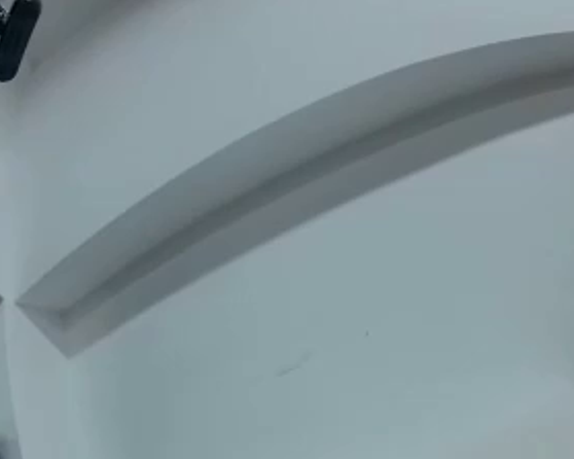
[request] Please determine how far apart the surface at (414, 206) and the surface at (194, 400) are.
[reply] I get 66 centimetres.
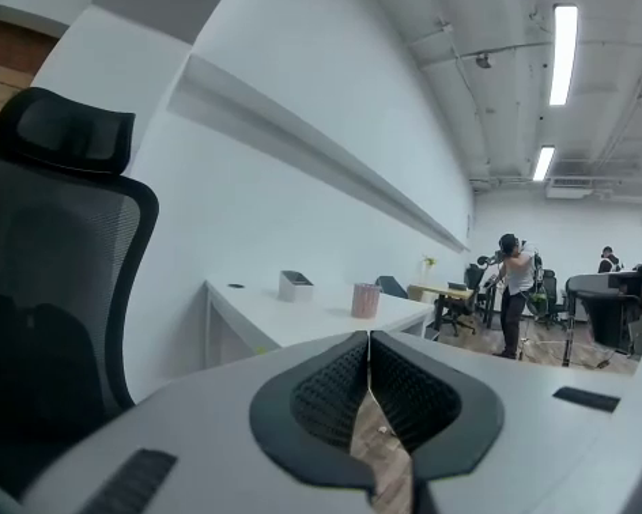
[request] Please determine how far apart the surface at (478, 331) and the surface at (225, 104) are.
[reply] I get 406 centimetres.
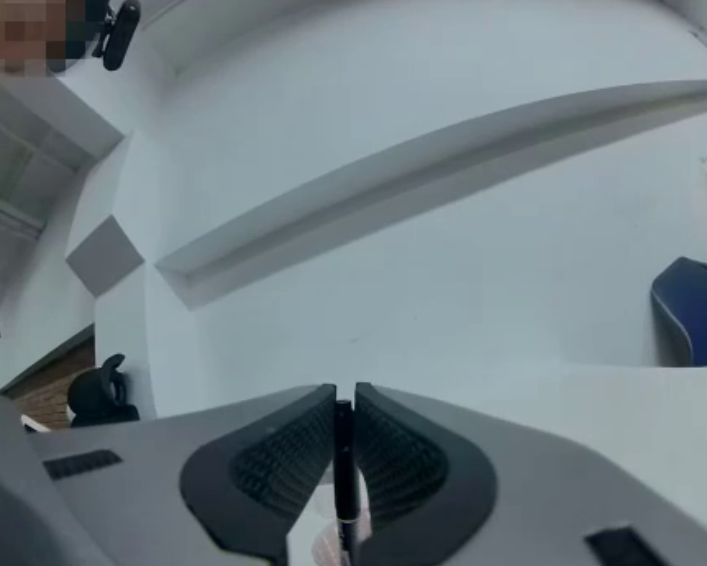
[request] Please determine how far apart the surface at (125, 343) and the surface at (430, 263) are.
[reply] I get 105 centimetres.
